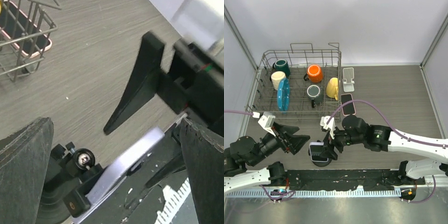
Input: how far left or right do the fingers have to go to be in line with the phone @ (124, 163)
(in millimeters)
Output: 5 millimeters right
